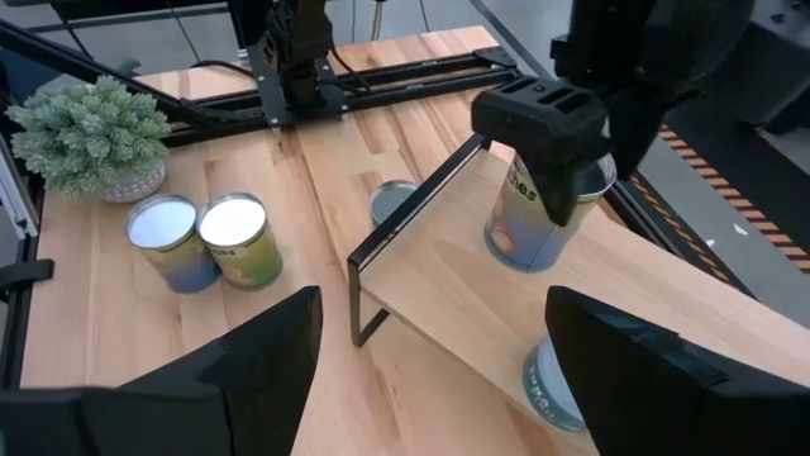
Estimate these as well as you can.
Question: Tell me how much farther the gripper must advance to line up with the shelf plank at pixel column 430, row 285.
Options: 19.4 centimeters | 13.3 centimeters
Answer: 19.4 centimeters

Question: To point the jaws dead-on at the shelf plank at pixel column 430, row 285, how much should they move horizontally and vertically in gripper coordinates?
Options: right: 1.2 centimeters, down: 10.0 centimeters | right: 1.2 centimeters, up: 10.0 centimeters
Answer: right: 1.2 centimeters, down: 10.0 centimeters

